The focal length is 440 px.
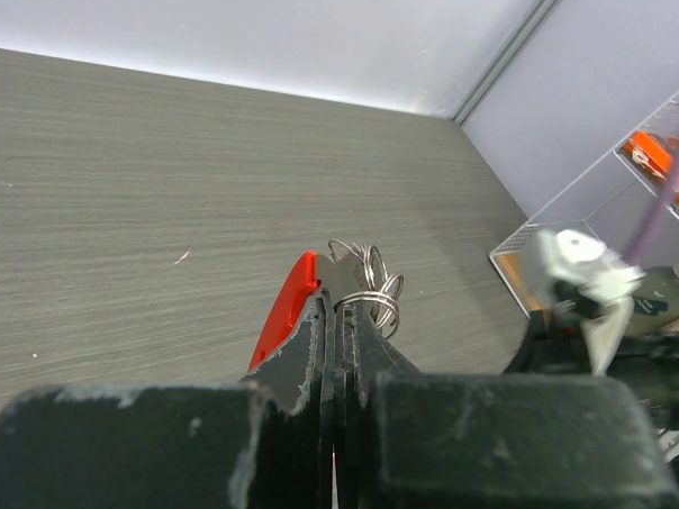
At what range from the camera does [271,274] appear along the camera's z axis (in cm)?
50.1

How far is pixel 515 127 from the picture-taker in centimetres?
90.8

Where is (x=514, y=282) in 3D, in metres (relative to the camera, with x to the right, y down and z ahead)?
(0.276, 0.044, 0.689)

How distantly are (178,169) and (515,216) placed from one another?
61.6 cm

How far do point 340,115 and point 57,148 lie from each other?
449mm

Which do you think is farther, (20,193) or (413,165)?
(413,165)

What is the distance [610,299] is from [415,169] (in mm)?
596

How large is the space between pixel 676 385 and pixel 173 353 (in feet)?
1.234

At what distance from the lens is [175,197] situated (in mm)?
509

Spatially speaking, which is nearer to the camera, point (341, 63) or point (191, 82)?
point (191, 82)

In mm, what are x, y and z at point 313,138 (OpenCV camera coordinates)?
(-42, -183, 699)

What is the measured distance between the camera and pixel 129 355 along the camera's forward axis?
0.383 m

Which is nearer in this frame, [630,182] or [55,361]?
[55,361]

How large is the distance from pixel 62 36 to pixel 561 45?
824mm

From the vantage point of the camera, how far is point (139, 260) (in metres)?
0.442

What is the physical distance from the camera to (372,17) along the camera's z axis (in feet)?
2.383

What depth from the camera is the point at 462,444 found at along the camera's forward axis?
3.2cm

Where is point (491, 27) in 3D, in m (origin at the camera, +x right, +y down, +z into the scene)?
(0.295, -0.440, 0.845)

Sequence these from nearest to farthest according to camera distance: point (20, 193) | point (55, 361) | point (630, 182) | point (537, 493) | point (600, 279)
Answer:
point (537, 493)
point (600, 279)
point (55, 361)
point (20, 193)
point (630, 182)

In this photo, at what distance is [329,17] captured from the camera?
27.38 inches

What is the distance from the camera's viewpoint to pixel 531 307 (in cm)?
66.7

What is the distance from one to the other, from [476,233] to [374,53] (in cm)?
36.7

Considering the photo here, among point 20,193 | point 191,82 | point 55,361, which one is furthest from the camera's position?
point 191,82
